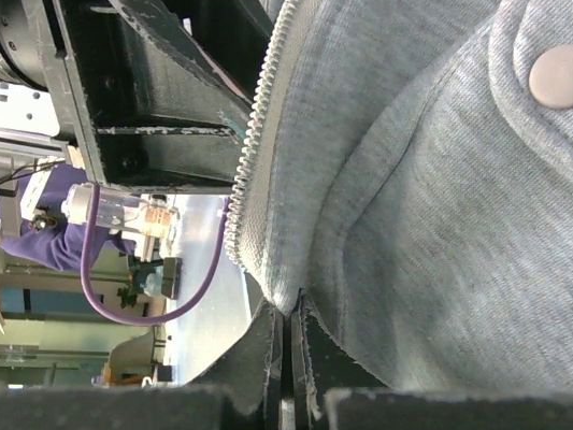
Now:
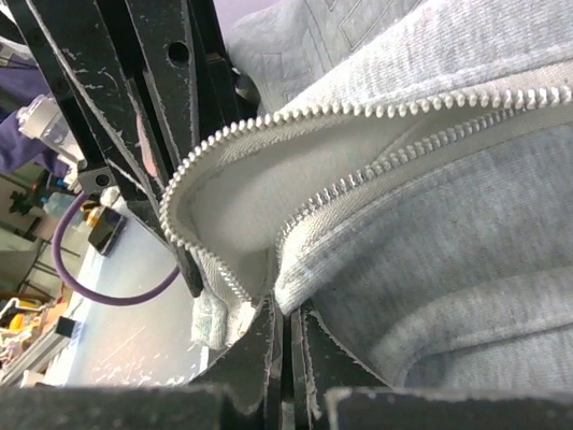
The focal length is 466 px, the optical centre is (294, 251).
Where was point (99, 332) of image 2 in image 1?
[187, 365]
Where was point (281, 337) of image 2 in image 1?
on the gripper
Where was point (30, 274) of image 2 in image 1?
[154, 354]
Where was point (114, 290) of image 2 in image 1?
[187, 323]
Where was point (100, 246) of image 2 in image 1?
[169, 293]
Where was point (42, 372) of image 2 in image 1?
hidden
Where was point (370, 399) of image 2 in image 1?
on the gripper
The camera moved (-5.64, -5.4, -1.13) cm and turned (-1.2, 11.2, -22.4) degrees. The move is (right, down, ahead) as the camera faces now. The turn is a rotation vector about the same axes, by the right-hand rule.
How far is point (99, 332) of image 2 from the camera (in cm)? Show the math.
Same point in image 1: (187, 365)
Lens distortion: small
Corrected for the turn = (187, 365) rotated by (1.2, -11.2, 22.4) degrees = (51, 292)
Shift in x = 51 - 99 = -48 px
Pixels from centre = 51 - 294 = -243 px
Depth = (focal length * move right - pixels from centre * move ahead) / shift = (466 * (-5.64) - (-243) * (-1.13)) / (-48) = (-2628.24 - 274.59) / (-48) = -2902.83 / (-48) = 60.5 cm
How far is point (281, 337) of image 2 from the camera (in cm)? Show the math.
Same point in image 1: it moves with the camera, so can't triangulate
Depth by eye: about 10.8 cm
